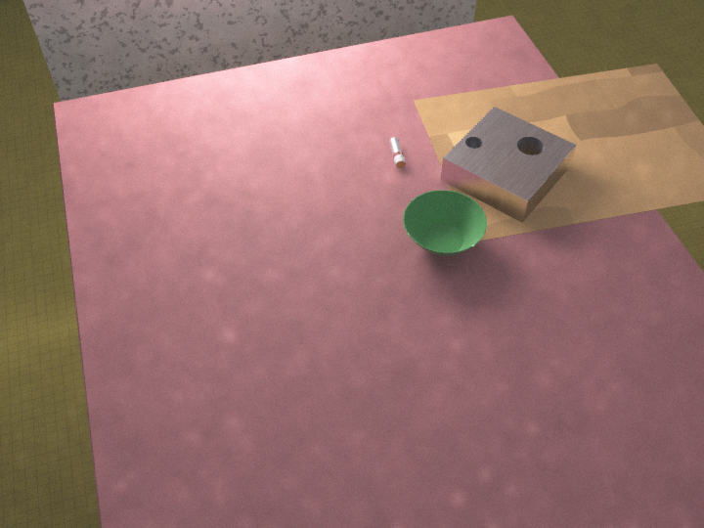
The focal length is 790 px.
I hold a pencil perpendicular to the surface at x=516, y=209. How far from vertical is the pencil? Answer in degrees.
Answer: 90
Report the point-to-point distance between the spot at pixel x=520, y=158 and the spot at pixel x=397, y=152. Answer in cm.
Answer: 17.3
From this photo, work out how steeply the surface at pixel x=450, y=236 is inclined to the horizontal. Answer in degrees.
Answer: 0
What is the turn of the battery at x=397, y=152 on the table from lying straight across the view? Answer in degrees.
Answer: 81
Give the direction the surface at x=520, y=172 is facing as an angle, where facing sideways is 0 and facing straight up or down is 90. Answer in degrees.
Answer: 90
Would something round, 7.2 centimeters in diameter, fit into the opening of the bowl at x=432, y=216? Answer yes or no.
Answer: Yes
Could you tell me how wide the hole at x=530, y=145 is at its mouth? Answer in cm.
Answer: 3.7
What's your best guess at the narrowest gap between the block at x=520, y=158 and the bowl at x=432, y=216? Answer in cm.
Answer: 3.9
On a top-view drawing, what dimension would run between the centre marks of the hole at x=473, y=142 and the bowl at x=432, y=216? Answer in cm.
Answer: 15.1
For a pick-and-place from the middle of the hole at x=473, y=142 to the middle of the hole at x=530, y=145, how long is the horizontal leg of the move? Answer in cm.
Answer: 7.8
